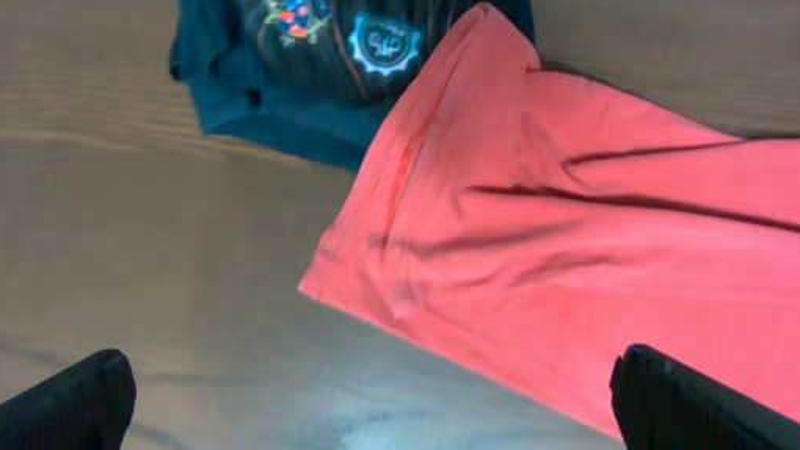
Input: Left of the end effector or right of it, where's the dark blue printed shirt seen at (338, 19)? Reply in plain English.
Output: Relative to the end effector, the dark blue printed shirt seen at (338, 19) falls on the left.
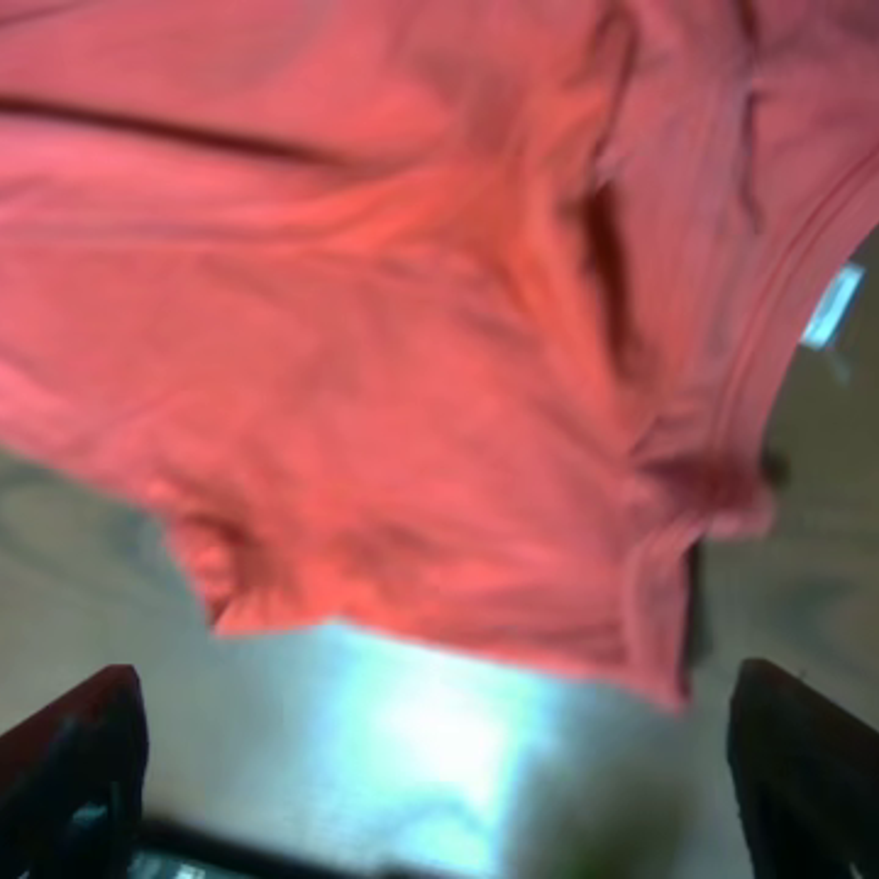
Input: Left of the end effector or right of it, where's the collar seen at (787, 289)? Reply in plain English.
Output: Relative to the end effector, the collar seen at (787, 289) falls on the right.
